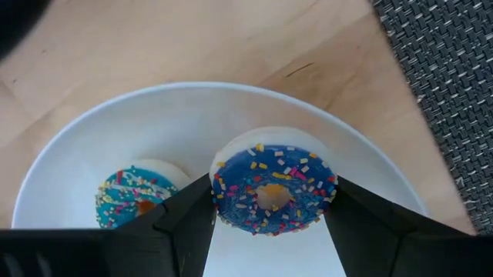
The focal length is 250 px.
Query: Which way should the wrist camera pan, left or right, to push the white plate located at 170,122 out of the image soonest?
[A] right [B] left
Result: [A] right
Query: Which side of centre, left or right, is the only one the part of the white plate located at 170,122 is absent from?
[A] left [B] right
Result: [B] right
